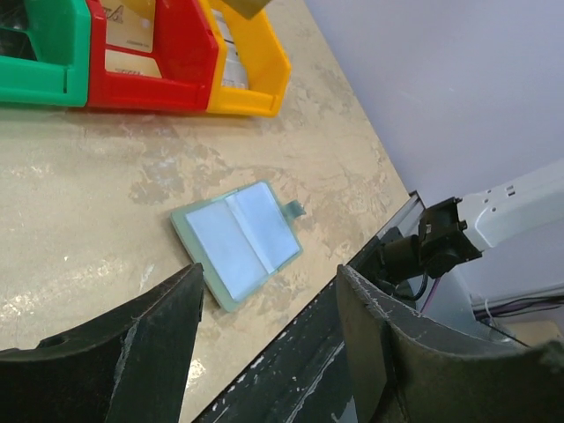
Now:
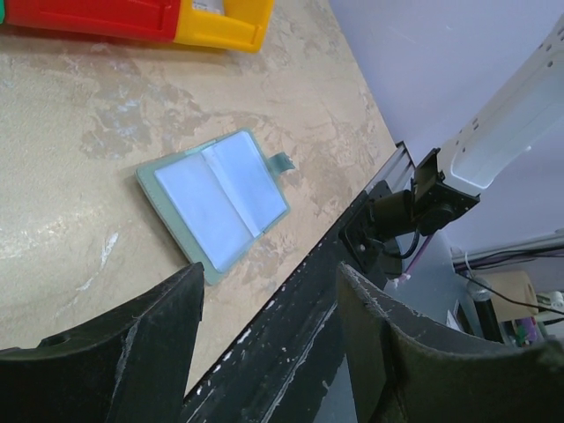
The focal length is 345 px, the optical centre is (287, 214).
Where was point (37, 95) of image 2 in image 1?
[101, 155]
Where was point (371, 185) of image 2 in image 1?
[383, 231]
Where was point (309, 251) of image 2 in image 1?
[321, 290]
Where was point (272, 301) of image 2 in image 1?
[284, 333]
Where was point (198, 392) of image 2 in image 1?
[214, 408]
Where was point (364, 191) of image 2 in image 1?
[376, 237]
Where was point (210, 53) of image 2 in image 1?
[235, 118]
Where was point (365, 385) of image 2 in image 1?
on the gripper
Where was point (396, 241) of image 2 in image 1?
[407, 283]
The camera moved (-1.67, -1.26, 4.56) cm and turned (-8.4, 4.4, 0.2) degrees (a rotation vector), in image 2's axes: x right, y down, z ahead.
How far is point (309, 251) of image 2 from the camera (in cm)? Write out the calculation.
In image 1: (321, 290)
Lens distortion: small
With the camera's turn undone = (321, 290) rotated by (8.4, -4.4, -0.2) degrees = (294, 238)
Parallax in x = 294 - 309 = -15 px
Pixels from centre = 294 - 287 = 7 px
Depth = (focal length * move right - pixels from centre * move ahead) / parallax = (345 * (-1.67) - 7 * 4.56) / (-15) = (-576.15 - 31.92) / (-15) = -608.07 / (-15) = 40.5 cm
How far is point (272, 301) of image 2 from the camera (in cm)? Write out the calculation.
In image 1: (284, 333)
Lens distortion: small
With the camera's turn undone = (284, 333) rotated by (8.4, -4.4, -0.2) degrees = (258, 279)
Parallax in y = 279 - 301 = -22 px
Pixels from centre = 279 - 214 = 65 px
Depth = (focal length * move down - pixels from centre * move ahead) / parallax = (345 * (-1.26) - 65 * 4.56) / (-22) = (-434.7 - 296.4) / (-22) = -731.1 / (-22) = 33.2 cm
